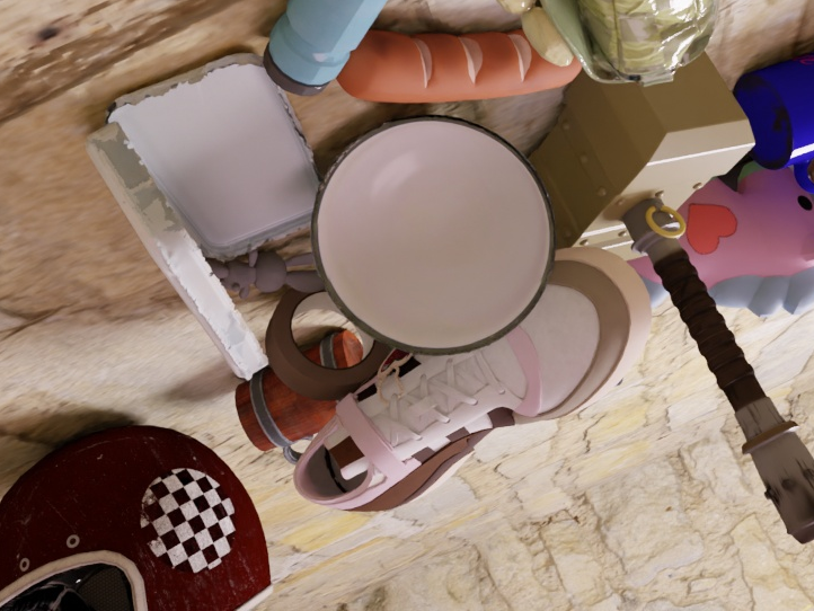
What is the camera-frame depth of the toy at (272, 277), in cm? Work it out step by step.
Edge pixels: (216, 276), (315, 269)
True span across the line of sight: about 7.1 cm
Apparent span = sqrt((315 - 216)^2 + (276 - 269)^2) = 99 px
Focal length: about 1030 px
Distance = focal length * true span / apparent span = 1030 * 7.1 / 99 = 73.9 cm
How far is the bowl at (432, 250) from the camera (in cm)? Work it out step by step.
Edge pixels: (311, 234), (554, 234)
True span across the line of sight: about 15.7 cm
Apparent span = 554 - 311 = 243 px
Distance = focal length * true span / apparent span = 1030 * 15.7 / 243 = 66.5 cm
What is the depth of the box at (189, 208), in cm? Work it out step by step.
Edge pixels: (109, 113), (266, 365)
True span across the line of sight: about 17.1 cm
Apparent span = sqrt((266 - 109)^2 + (365 - 113)^2) = 297 px
Distance = focal length * true span / apparent span = 1030 * 17.1 / 297 = 59.3 cm
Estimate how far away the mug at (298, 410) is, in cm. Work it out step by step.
Edge pixels: (241, 425), (363, 352)
True span across the line of sight: about 13.0 cm
Apparent span = sqrt((363 - 241)^2 + (425 - 352)^2) = 142 px
Distance = focal length * true span / apparent span = 1030 * 13.0 / 142 = 94.3 cm
